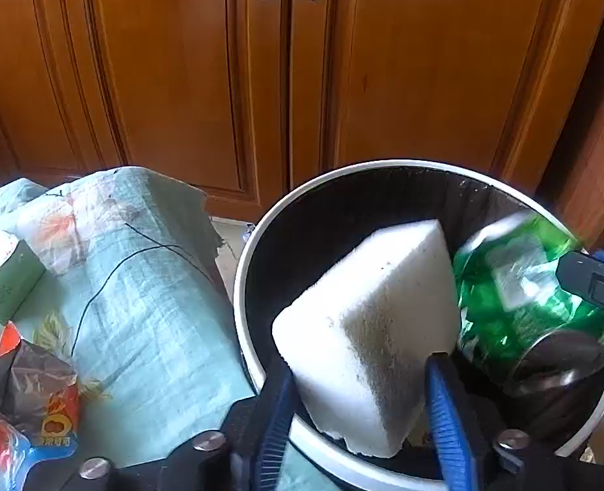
the white sponge seen at (370, 330) depth estimate: 10.4 cm
the cloth seen at (146, 330) range from camera: 19.6 cm
closer to camera (the bin seen at (250, 272) vs the point at (138, 236)): The bin seen at (250, 272)
the point at (329, 50) distance from lens: 57.0 cm
measured distance the white sponge seen at (370, 330) to the cloth seen at (146, 330): 13.6 cm
far object the point at (459, 105) vs the point at (572, 370): The point at (459, 105)
the point at (211, 167) depth: 78.0 cm
